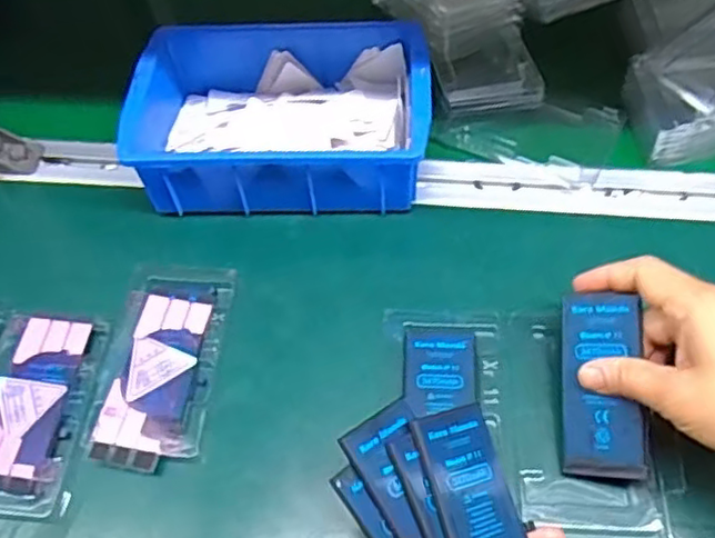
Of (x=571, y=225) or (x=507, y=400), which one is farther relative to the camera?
(x=571, y=225)

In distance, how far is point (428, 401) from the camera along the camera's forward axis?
41.8 centimetres

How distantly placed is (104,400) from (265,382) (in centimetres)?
9.7

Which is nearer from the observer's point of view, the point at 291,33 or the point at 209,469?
the point at 209,469

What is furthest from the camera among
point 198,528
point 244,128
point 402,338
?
point 244,128

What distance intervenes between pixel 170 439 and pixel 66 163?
0.825 feet

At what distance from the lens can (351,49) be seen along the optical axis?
1.767 feet

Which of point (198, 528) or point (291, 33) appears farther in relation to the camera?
point (291, 33)

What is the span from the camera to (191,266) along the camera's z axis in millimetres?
481

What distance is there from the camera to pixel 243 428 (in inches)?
16.77

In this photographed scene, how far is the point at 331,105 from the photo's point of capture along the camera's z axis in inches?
20.30

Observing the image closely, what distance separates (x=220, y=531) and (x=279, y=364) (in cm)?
10.4

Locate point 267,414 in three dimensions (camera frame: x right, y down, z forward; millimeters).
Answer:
(-55, 87, 430)

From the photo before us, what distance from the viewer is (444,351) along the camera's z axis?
43.6 cm

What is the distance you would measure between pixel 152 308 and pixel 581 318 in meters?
0.266

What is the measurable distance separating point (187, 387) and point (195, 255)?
3.77 inches

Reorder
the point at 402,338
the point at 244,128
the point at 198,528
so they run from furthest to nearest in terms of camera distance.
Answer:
the point at 244,128 → the point at 402,338 → the point at 198,528

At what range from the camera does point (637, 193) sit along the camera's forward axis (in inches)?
19.79

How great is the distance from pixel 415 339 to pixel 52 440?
0.225m

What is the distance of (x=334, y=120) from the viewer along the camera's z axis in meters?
0.501

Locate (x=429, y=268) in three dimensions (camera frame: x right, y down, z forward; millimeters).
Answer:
(48, 0, 476)

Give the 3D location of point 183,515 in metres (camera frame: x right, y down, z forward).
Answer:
(-0.098, 0.139, 0.402)

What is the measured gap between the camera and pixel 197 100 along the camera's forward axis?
0.562m
